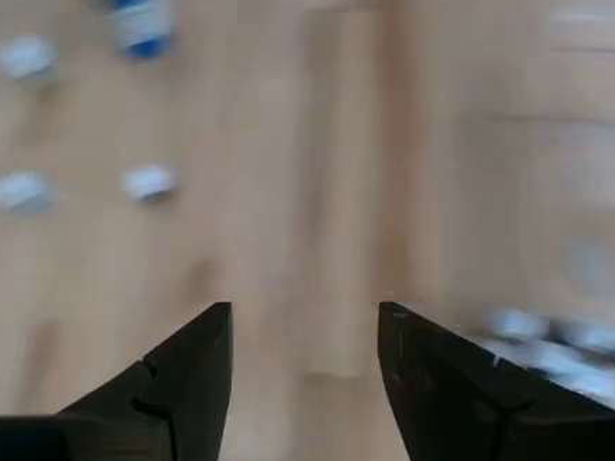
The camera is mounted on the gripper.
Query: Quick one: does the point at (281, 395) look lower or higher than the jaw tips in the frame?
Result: In the frame, the point at (281, 395) appears lower than the jaw tips.
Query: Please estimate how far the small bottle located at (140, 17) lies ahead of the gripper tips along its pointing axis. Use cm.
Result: It's 24.4 centimeters.
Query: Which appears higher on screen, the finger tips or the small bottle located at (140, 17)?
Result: In the 2D image, the small bottle located at (140, 17) appears higher than the finger tips.
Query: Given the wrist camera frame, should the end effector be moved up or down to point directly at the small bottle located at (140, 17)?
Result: Head up to aim at the small bottle located at (140, 17).
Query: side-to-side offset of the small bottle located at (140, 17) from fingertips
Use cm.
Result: I'd say 9.8 centimeters left.
